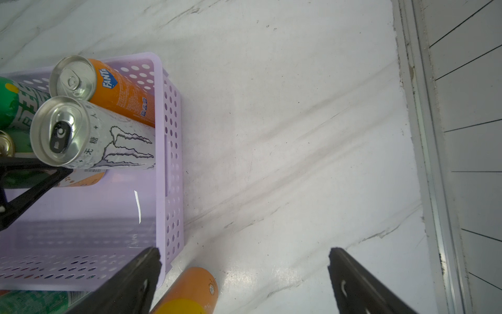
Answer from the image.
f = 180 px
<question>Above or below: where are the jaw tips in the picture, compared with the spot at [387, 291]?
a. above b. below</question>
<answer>a</answer>
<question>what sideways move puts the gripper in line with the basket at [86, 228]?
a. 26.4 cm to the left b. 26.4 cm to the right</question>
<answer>a</answer>
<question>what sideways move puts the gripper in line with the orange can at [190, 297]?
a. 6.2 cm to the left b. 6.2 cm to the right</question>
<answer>a</answer>
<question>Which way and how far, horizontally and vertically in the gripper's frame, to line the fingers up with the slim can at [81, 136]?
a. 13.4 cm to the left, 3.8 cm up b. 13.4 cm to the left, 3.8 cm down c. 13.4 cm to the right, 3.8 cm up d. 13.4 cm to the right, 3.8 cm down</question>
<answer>a</answer>
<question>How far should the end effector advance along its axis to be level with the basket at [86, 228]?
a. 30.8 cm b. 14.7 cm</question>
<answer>b</answer>
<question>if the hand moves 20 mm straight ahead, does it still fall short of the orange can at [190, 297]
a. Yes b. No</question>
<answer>a</answer>
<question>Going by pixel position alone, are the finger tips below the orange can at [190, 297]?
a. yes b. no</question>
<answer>b</answer>
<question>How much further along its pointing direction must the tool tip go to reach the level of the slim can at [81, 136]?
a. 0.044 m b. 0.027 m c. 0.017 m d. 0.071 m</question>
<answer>d</answer>
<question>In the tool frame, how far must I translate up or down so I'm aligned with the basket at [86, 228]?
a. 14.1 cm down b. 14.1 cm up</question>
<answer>a</answer>
